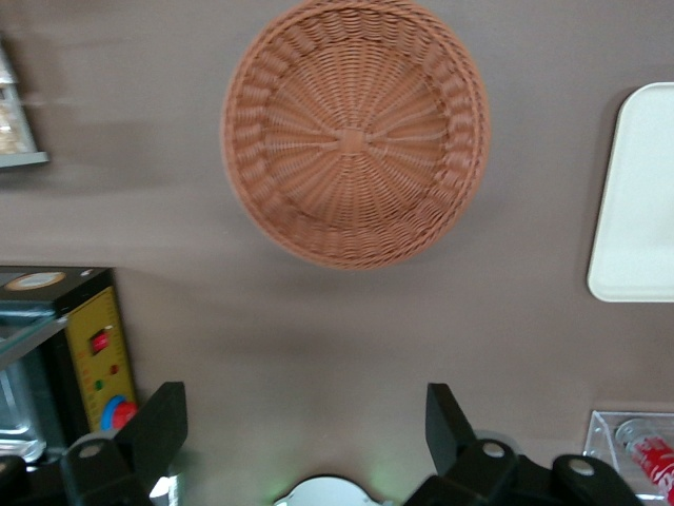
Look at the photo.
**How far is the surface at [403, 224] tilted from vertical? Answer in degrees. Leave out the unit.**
45

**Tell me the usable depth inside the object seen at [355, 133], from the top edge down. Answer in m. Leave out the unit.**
0.045

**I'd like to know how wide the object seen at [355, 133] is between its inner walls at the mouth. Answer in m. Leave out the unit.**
0.274

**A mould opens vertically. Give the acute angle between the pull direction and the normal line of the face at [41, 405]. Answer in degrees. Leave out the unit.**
1

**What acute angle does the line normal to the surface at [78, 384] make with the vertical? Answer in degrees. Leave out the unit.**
83

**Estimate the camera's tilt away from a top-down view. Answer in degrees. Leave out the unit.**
19

